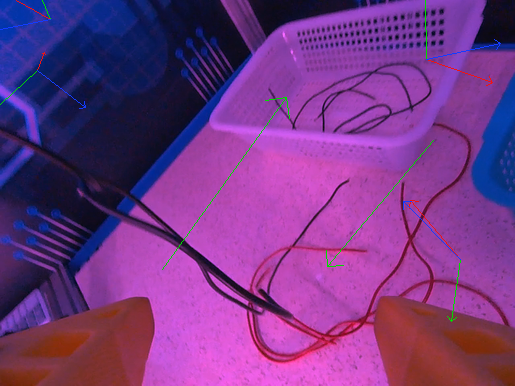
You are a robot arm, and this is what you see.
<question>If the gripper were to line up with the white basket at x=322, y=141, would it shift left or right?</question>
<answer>Right, that's it.</answer>
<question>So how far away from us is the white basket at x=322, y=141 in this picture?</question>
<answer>Maybe 378 mm.</answer>
